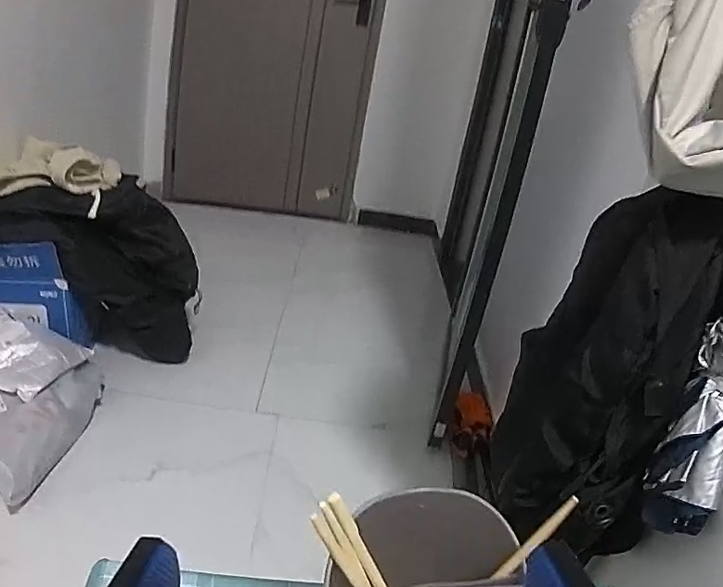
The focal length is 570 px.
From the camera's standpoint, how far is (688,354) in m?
0.483

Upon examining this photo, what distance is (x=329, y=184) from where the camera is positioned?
2538 mm

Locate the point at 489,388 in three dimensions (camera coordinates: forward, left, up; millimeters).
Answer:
(1354, -312, -224)

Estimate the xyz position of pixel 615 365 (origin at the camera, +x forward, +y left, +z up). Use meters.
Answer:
(0.493, -0.236, -0.060)

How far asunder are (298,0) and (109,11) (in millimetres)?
798

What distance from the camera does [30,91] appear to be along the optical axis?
1.317 meters

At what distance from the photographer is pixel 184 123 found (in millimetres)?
2412

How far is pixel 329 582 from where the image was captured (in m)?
0.245

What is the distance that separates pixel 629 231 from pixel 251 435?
902 millimetres

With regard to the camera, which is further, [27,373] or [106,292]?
[106,292]

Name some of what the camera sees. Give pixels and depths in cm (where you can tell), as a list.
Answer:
- black coat [616,368]: 49.3 cm
- cream garment [45,169]: 117.5 cm
- pale tiled floor [259,368]: 143.0 cm
- dark-framed glass panel [505,127]
- folded silver umbrella [714,414]: 44.5 cm
- blue box [8,280]: 110.0 cm

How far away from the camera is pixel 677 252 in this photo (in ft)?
1.566

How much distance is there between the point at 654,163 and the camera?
44.9 centimetres

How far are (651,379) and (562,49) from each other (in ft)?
2.810

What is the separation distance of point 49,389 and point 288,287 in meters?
0.970

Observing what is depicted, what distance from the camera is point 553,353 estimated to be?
2.232 ft

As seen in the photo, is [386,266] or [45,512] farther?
[386,266]

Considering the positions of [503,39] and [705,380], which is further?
[503,39]
